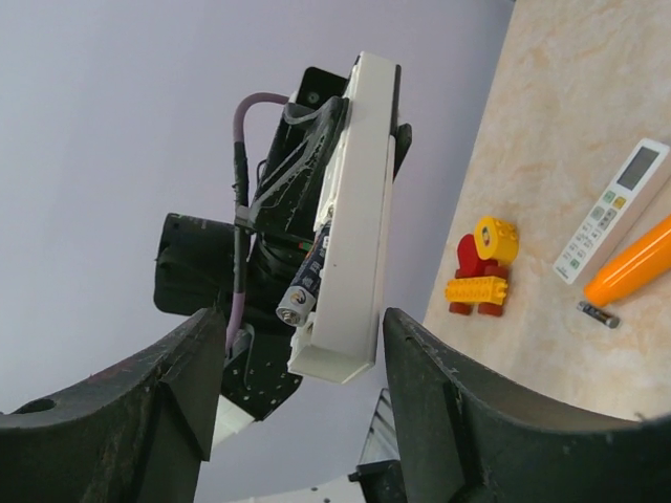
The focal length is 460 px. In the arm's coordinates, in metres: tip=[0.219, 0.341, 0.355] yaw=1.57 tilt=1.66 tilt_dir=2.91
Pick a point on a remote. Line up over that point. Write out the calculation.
Remote: at (651, 162)
Spot straight below the gripper: (301, 317)
Error right in the picture ≈ 0.059 m
Error up in the picture ≈ 0.261 m
Picture right, in the arm's axes = (cos(yaw), sin(yaw)) = (cos(1.57), sin(1.57)) = (0.001, 1.000)
Picture up, in the arm's axes = (-sin(yaw), cos(yaw)) = (-1.000, 0.001)
Move = error right × picture right + error up × picture up = 0.059 × (0.001, 1.000) + 0.261 × (-1.000, 0.001) = (-0.261, 0.059) m
Goal = tip + move = (0.219, 0.341) + (-0.261, 0.059) = (-0.042, 0.400) m
Distance to move = √((-0.261)² + 0.059²) = 0.268 m
Lined up already (within 0.02 m)? 0.268 ≥ 0.02, so no
